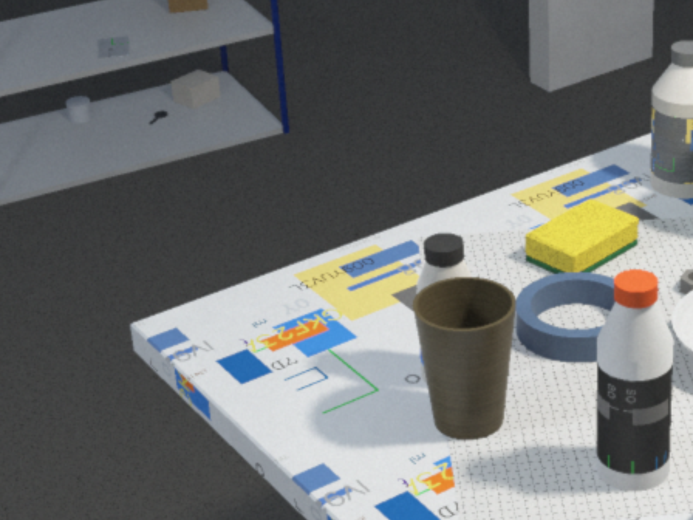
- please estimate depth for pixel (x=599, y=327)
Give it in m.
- 1.37 m.
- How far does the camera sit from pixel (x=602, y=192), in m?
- Approximately 1.62 m.
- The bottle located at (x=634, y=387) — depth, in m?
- It's about 1.19 m away.
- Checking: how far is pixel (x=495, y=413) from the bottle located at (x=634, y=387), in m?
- 0.14 m or so.
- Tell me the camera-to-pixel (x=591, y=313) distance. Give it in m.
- Somewhere near 1.44 m.
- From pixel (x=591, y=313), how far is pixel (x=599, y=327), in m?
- Roughly 0.06 m.
